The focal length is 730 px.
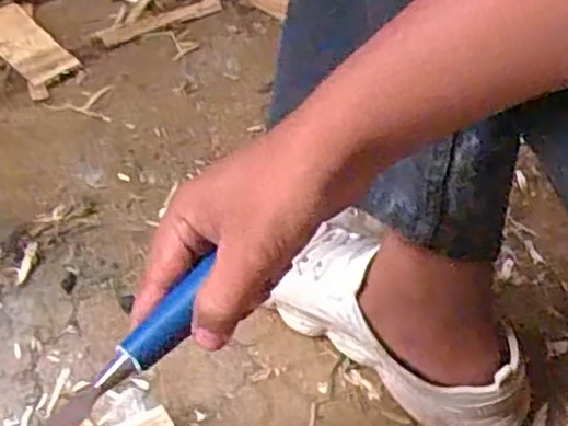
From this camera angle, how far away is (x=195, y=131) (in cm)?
74.9

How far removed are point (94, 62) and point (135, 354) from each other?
50.7 centimetres

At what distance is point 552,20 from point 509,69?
2.7cm

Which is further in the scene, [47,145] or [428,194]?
[47,145]

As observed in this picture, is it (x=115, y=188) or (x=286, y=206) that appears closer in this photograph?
(x=286, y=206)

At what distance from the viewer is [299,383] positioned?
1.984 ft

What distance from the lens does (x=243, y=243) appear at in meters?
0.350

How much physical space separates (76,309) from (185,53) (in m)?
0.309

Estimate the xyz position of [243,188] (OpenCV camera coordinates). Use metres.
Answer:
(-0.019, -0.012, 0.359)

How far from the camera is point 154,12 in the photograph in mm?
831

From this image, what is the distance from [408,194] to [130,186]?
12.87 inches

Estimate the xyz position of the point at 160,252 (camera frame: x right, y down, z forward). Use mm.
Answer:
(-63, 21, 380)

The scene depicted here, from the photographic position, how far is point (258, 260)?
34.9 cm

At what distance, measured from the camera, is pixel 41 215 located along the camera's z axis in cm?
70.5

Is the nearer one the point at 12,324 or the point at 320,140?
the point at 320,140

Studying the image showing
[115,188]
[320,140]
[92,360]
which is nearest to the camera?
[320,140]

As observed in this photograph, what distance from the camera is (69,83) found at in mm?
784

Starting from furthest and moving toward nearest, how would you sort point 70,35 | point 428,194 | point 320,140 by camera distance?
point 70,35 > point 428,194 > point 320,140

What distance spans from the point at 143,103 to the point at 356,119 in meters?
0.467

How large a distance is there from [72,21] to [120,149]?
0.184 m

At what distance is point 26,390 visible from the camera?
618mm

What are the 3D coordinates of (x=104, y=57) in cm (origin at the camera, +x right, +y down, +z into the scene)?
(-19.0, -16.4, 80.3)

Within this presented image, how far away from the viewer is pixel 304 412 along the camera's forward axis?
595 millimetres
